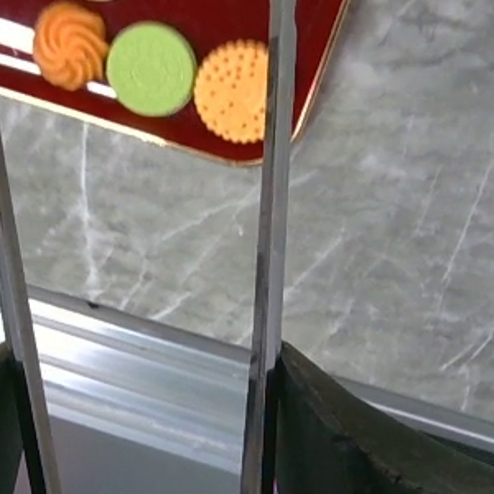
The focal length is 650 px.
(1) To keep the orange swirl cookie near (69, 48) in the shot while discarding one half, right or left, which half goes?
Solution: right
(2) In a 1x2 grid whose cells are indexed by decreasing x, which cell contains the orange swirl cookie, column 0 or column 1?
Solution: column 1
